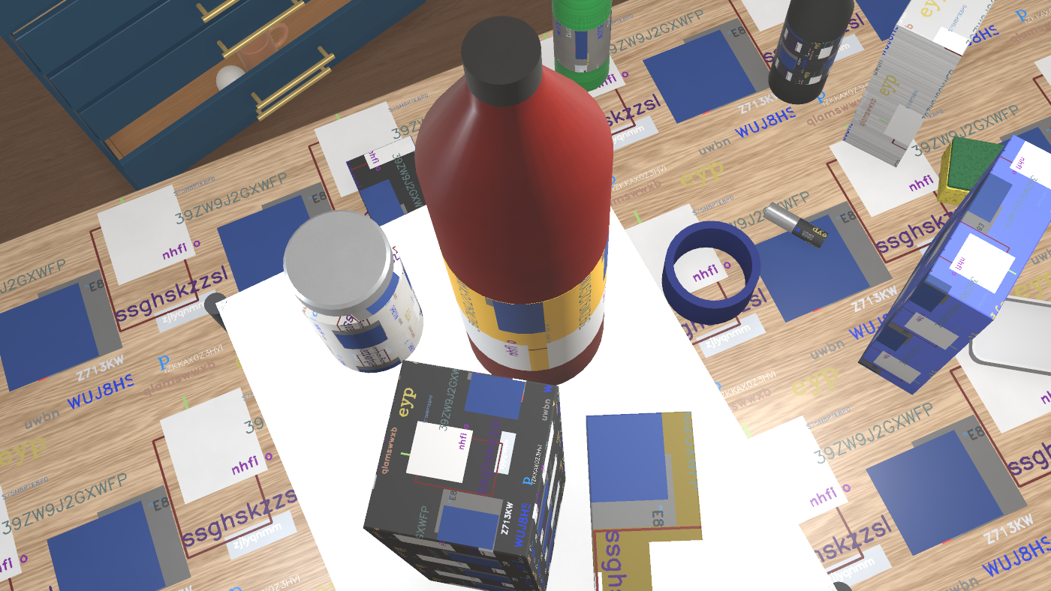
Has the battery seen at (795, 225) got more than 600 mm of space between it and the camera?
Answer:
Yep.
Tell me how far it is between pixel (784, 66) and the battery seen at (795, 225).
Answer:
166 mm.
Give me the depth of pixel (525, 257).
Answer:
476 mm.
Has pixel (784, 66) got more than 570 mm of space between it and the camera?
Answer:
Yep.
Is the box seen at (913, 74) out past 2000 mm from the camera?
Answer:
Nope.
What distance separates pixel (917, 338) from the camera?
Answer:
933 mm.
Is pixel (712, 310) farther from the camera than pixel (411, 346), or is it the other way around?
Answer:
Pixel (712, 310).
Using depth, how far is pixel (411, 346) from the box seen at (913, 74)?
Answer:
578 mm.
